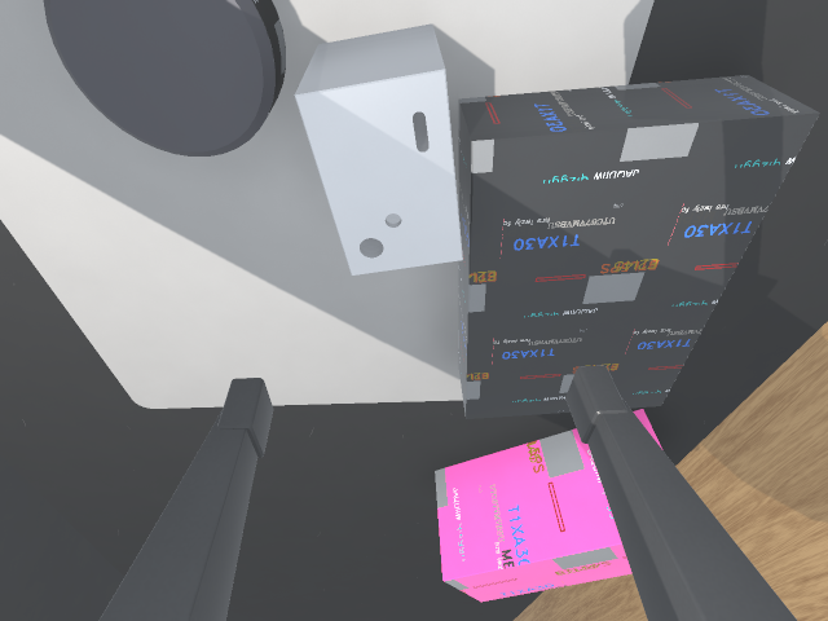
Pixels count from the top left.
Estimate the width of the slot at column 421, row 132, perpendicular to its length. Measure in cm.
0.5

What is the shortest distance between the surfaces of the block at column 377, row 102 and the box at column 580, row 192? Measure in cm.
0.5

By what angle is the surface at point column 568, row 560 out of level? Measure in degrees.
1

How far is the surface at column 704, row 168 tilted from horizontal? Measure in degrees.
0

